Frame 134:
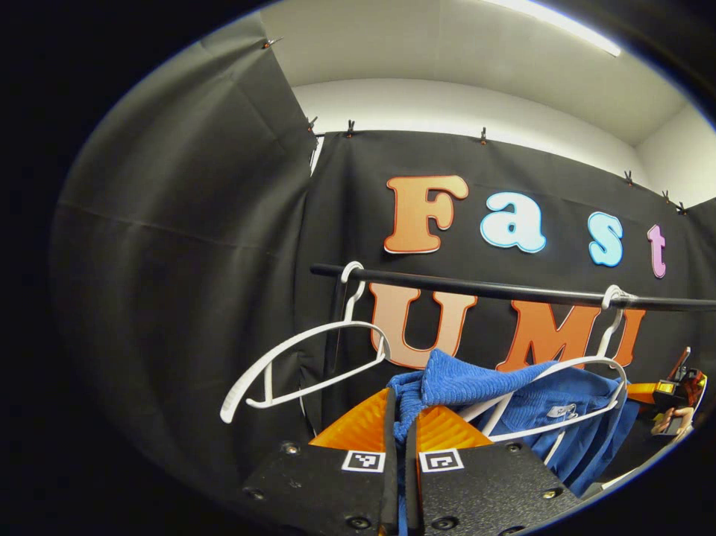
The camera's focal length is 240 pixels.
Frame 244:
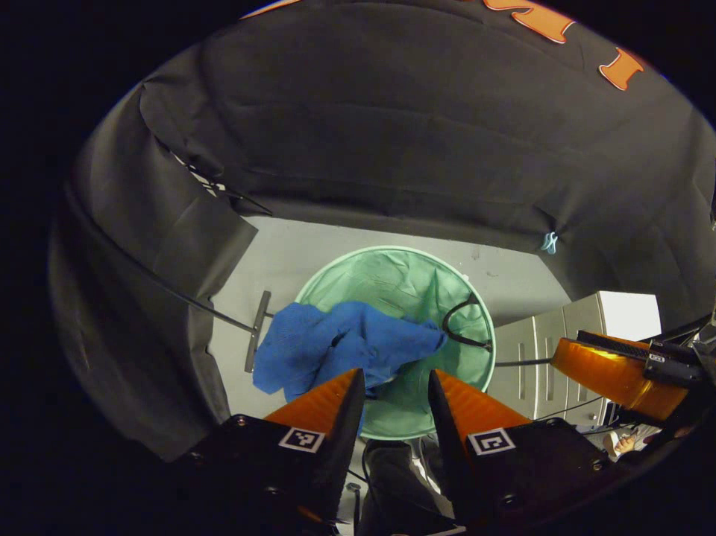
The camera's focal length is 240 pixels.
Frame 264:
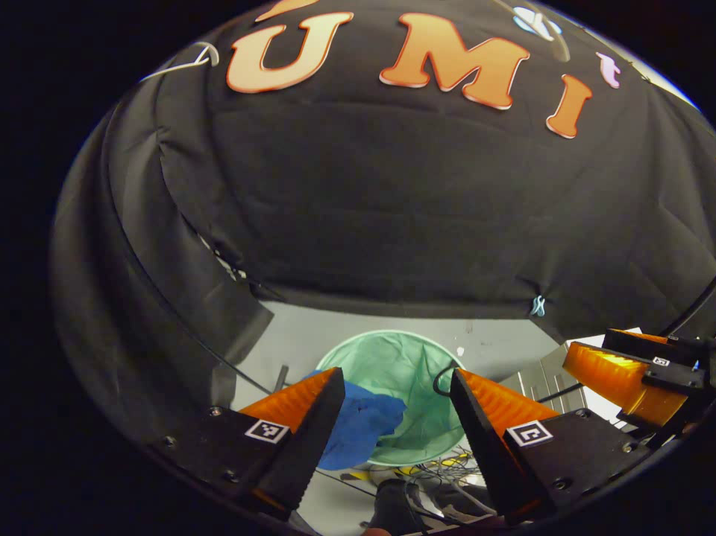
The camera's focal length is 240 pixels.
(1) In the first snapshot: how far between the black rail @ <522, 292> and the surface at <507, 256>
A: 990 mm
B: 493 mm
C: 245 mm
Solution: B: 493 mm
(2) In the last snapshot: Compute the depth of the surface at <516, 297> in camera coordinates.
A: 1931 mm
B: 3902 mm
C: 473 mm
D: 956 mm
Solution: D: 956 mm
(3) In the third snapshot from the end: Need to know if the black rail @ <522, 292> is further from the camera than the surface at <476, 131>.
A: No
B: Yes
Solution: A: No
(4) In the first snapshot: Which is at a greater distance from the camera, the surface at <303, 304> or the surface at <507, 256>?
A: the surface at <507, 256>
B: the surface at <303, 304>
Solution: B: the surface at <303, 304>
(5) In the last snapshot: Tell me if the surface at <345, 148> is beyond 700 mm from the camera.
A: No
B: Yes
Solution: A: No
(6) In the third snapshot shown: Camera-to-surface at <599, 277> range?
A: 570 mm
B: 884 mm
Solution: A: 570 mm
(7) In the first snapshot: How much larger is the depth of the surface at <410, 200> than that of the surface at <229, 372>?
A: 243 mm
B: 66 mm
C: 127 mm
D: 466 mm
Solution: A: 243 mm
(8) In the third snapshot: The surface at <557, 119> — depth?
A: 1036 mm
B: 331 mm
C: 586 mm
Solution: B: 331 mm
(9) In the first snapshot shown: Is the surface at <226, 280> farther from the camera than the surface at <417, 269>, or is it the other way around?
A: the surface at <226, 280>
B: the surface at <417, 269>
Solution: B: the surface at <417, 269>
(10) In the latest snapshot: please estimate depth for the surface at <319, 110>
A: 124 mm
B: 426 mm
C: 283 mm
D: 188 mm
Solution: B: 426 mm
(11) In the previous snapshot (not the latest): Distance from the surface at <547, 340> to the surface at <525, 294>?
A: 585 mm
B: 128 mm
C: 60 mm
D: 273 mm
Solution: D: 273 mm
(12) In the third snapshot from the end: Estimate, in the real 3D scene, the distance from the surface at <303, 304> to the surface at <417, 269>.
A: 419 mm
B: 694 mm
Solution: A: 419 mm
